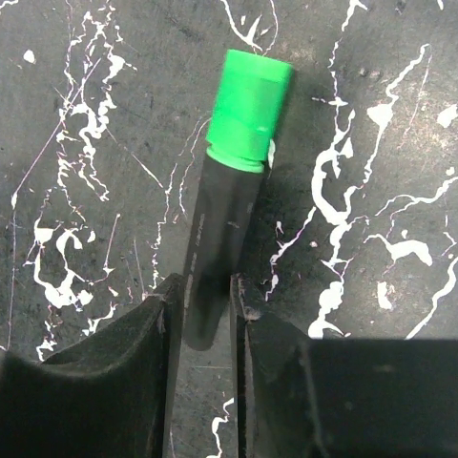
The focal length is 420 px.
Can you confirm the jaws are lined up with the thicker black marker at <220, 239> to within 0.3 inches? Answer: nope
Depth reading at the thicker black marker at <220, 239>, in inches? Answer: 5.5 inches
